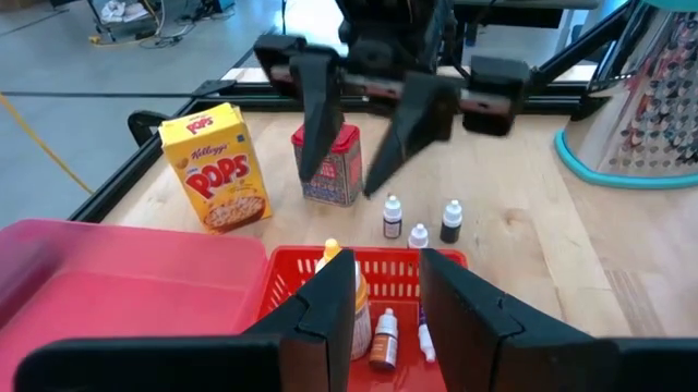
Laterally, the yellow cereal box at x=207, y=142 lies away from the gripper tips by 14 cm to the left.
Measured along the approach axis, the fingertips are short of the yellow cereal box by 21 cm.
